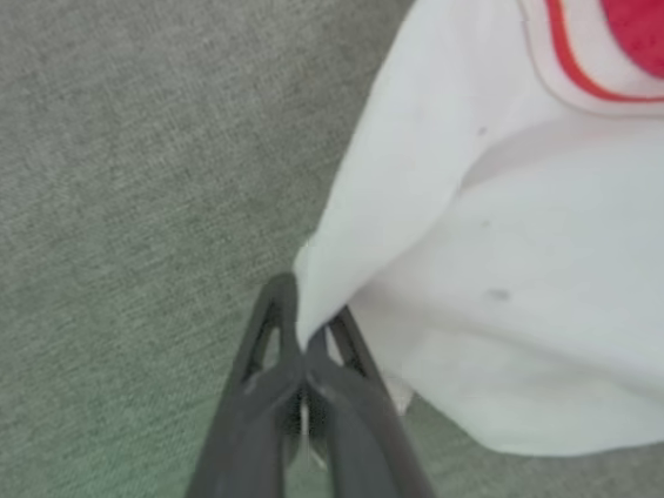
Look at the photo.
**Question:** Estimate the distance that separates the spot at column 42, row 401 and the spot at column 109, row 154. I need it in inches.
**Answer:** 2.6

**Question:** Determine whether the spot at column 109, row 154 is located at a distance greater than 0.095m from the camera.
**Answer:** Yes.

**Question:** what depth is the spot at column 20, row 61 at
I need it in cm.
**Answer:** 15.6

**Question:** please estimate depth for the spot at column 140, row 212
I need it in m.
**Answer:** 0.149

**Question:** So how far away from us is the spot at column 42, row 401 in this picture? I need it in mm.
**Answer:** 146

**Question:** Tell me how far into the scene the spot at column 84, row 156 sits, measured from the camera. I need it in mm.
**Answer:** 152

